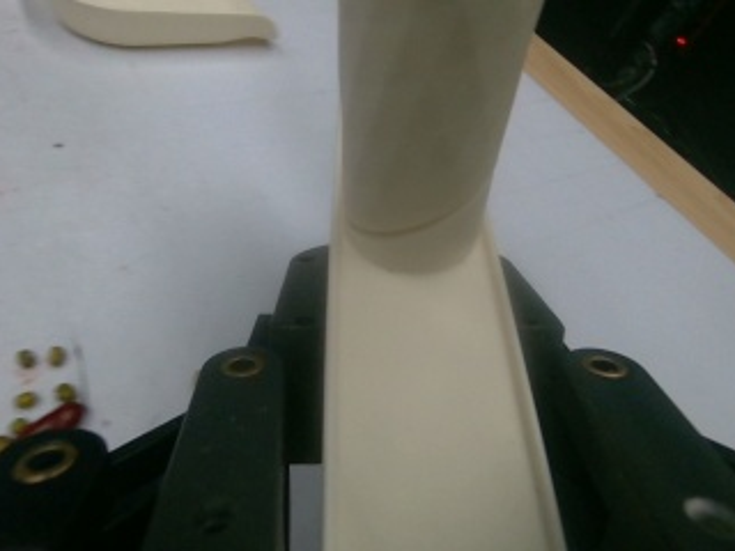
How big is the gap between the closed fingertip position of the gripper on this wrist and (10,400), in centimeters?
10.4

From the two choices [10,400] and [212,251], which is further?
[212,251]

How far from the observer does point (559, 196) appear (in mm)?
252

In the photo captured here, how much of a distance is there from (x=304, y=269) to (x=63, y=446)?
0.05 metres

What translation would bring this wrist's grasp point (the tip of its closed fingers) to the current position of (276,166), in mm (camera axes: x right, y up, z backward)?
(-44, 52, -97)

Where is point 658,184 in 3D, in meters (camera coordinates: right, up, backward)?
(0.179, 0.056, -0.311)

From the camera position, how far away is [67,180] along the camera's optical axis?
0.576 feet

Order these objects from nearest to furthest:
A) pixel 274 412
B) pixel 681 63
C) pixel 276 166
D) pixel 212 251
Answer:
1. pixel 274 412
2. pixel 212 251
3. pixel 276 166
4. pixel 681 63

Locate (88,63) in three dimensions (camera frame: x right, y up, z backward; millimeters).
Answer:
(-124, 94, -217)

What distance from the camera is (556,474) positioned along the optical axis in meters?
0.07

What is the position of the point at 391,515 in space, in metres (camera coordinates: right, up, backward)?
(0.003, -0.030, -0.063)

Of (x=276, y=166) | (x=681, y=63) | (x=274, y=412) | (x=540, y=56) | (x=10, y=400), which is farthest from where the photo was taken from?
(x=681, y=63)

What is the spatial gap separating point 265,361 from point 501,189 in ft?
0.64

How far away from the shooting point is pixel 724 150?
140.5 cm

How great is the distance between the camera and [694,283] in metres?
0.24

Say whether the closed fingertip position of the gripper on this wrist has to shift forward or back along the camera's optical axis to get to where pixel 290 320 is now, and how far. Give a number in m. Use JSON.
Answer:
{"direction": "back", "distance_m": 0.028}

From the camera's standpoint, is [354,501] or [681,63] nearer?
[354,501]

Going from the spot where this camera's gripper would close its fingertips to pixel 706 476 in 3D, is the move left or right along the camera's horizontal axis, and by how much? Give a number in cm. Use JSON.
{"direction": "right", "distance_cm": 3.0}

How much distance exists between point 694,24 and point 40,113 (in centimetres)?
177.8

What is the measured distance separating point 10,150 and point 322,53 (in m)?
0.16

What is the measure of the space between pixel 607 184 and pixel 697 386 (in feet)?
0.38

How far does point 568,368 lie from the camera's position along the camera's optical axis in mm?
72

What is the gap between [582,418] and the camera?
0.07m

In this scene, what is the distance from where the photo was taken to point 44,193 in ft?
0.56

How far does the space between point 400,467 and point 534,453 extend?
0.059 feet

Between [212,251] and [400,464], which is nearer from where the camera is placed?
[400,464]

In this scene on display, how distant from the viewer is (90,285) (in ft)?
0.50
